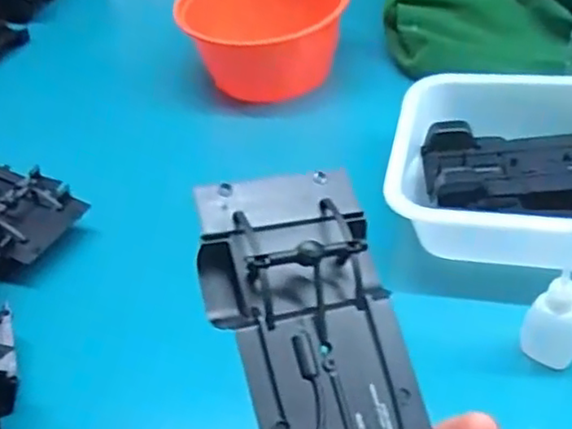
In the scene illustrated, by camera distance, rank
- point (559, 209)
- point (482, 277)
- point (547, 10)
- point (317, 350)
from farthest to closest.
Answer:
1. point (547, 10)
2. point (482, 277)
3. point (559, 209)
4. point (317, 350)

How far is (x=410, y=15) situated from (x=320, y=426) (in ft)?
1.689

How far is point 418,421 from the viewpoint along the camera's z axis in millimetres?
251

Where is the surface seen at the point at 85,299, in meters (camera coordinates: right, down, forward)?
(-0.166, 0.072, 0.545)

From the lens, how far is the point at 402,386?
0.831 feet

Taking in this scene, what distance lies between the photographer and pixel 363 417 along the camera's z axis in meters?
0.247

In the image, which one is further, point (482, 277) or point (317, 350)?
point (482, 277)

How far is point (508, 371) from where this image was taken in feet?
1.341

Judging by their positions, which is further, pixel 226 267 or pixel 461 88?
pixel 461 88

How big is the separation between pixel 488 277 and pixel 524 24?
11.44 inches

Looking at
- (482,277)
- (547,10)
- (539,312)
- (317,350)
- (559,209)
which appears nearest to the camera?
(317,350)

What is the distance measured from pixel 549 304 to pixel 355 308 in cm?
16.7

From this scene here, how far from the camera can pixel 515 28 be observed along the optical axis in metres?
0.659

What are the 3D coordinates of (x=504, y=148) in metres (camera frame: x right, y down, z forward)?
(0.172, -0.051, 0.504)

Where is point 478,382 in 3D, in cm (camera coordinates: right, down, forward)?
(12.6, 10.9, 40.4)

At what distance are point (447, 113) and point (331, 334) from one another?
1.057 feet

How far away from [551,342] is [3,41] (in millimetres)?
700

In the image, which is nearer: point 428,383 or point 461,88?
point 428,383

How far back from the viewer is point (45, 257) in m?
0.514

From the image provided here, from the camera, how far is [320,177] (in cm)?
29.4

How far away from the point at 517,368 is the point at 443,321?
8.1 cm

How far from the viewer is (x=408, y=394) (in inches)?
9.96

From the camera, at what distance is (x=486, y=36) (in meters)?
0.662
